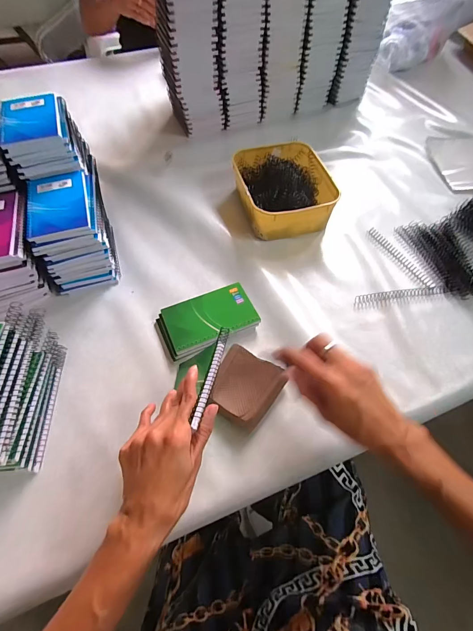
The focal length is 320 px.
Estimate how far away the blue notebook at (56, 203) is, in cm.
46.9
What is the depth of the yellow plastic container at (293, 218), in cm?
60.3
